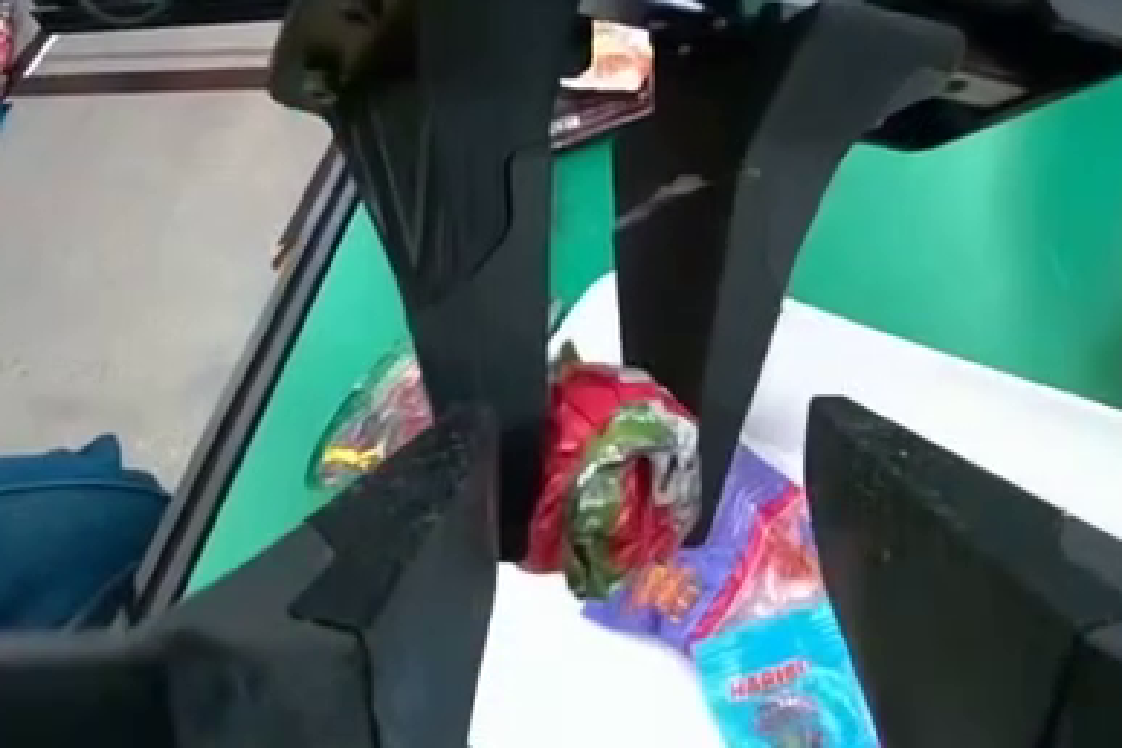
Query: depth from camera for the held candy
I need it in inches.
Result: 4.6 inches
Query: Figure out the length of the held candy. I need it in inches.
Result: 1.2 inches
